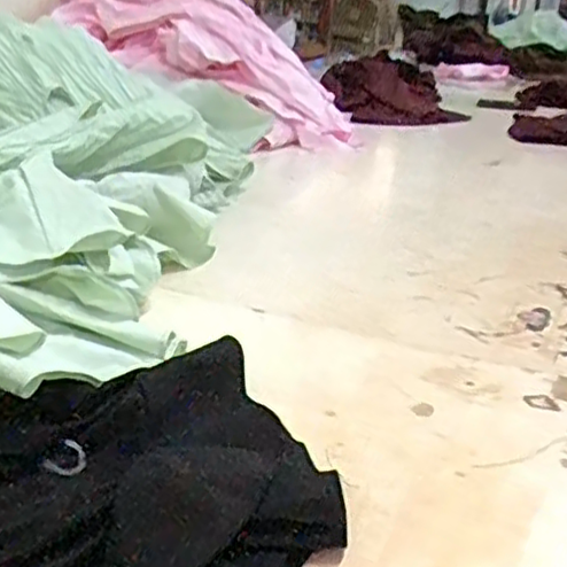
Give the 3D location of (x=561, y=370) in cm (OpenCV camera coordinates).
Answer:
(26.1, 8.1, 70.5)

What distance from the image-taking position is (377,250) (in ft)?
3.319

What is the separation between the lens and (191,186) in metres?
1.031

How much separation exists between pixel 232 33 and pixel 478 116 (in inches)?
29.78

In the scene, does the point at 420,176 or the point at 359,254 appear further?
the point at 420,176

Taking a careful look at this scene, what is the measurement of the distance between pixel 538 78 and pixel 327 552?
2410 mm

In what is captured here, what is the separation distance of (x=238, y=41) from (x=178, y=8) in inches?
5.74

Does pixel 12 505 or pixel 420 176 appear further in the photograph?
pixel 420 176

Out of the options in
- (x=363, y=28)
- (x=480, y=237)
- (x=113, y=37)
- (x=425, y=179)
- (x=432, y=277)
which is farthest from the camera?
(x=363, y=28)

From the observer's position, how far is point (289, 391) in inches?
25.43

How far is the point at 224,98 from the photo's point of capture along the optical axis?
1.444 meters

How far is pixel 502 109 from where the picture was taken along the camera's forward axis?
193.9cm

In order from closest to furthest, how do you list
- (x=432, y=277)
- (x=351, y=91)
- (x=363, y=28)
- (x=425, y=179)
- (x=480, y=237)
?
(x=432, y=277)
(x=480, y=237)
(x=425, y=179)
(x=351, y=91)
(x=363, y=28)

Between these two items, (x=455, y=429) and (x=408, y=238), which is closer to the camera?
(x=455, y=429)

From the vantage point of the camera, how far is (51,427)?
1.781 ft

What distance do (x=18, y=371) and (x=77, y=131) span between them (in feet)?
1.704

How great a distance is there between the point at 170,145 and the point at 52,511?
60.1 centimetres

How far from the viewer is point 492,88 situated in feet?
7.663

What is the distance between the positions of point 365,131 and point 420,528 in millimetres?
1115

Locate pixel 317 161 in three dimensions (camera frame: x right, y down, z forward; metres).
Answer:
(0.066, -0.237, 1.470)

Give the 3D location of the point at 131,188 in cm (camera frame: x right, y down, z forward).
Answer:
(-17.5, -10.9, 88.3)

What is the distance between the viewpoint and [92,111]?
3.383 feet

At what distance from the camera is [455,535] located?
19.56 inches
